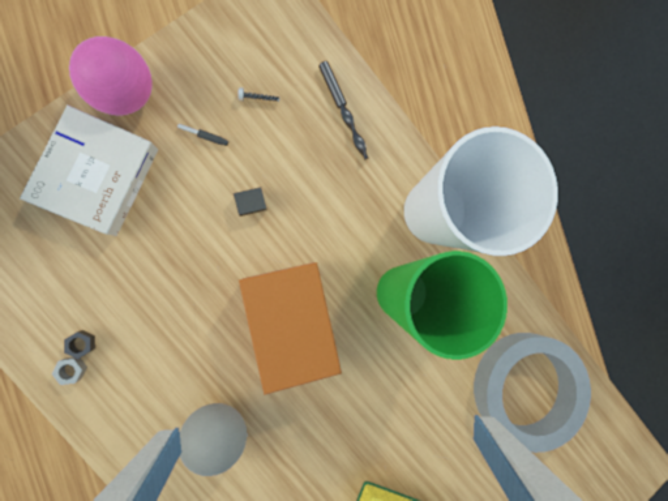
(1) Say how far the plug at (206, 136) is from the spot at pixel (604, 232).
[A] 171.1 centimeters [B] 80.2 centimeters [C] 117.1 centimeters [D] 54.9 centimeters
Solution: C
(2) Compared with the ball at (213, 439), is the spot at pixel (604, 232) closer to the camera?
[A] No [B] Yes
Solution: A
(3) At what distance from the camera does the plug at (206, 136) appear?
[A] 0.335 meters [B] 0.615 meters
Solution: A
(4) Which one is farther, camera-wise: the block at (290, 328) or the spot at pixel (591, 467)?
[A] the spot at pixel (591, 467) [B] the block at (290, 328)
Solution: A
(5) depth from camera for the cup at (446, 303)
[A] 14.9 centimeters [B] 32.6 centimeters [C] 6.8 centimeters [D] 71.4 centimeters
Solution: B
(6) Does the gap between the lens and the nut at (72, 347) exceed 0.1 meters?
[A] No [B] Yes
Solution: B
